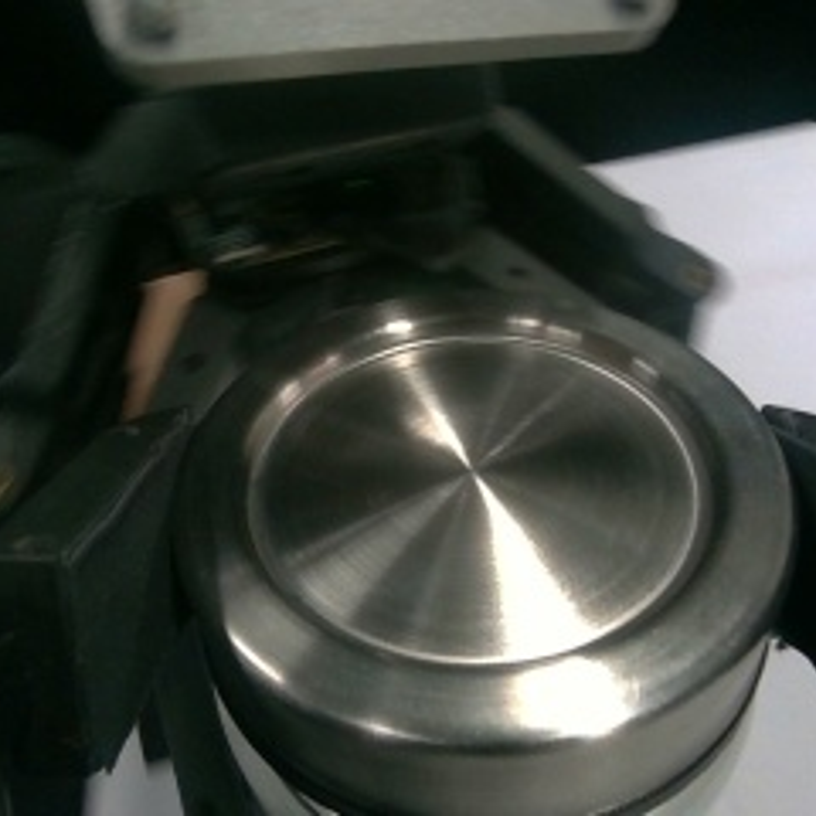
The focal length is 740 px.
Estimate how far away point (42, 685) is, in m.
0.064
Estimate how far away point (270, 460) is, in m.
0.080
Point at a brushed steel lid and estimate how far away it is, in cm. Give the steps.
Position in the image: (484, 511)
Edge pixels: (181, 554), (787, 554)
Apparent span = 787 - 181 = 606 px
Physical span ~ 5.9 cm
Depth = focal length * physical span / apparent span = 740 * 5.9 / 606 = 7.2 cm
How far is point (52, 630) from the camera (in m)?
0.062
